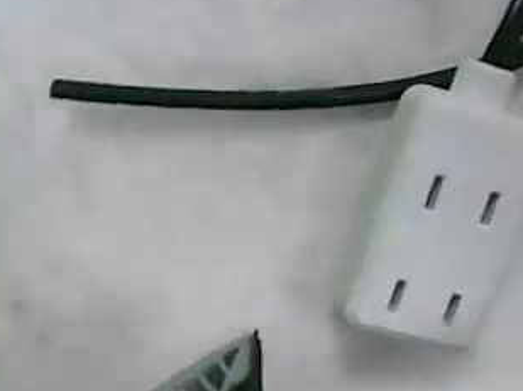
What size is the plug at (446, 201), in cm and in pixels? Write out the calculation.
True size ≈ 6.0 cm
Opposite edges: (406, 335), (488, 66)
Size in the image = √((488 - 406)² + (335 - 66)²) = 281 px
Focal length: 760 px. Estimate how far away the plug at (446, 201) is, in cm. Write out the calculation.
Distance from the camera = focal length × true size / size in the image = 760 × 6.0 / 281 = 16.2 cm
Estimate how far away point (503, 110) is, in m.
0.160
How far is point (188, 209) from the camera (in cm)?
18.3
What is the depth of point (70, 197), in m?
0.188
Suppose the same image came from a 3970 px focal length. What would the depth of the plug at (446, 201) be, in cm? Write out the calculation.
Distance from the camera = focal length × true size / size in the image = 3970 × 6.0 / 281 = 84.8 cm
